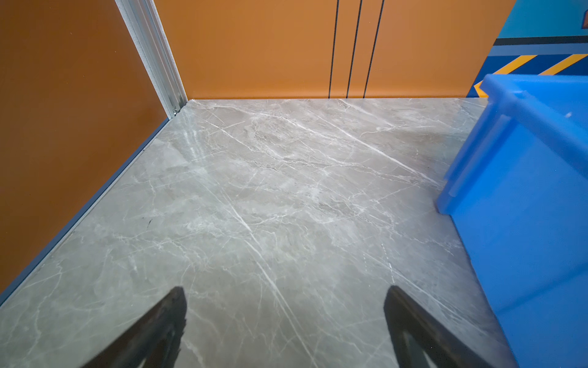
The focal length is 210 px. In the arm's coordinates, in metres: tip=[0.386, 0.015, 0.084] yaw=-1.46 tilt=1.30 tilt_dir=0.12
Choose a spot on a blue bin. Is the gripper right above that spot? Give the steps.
Blue bin: pixel (513, 197)
Where the gripper would land: (289, 342)
Offset right in the picture ≈ 0.149 m
Offset up in the picture ≈ 0.056 m
Picture right, in the arm's axes = (cos(yaw), sin(yaw)) = (cos(-1.46), sin(-1.46)) = (0.111, -0.994)
Picture up, in the arm's axes = (-sin(yaw), cos(yaw)) = (0.994, 0.111)
Move = offset right × picture right + offset up × picture up = 0.149 × (0.111, -0.994) + 0.056 × (0.994, 0.111) = (0.072, -0.142) m
Goal = tip + move = (0.386, 0.015) + (0.072, -0.142) = (0.458, -0.127) m
Distance to move = √(0.072² + (-0.142)²) = 0.159 m
Lined up (within 0.02 m)? 0.159 ≥ 0.02, so no
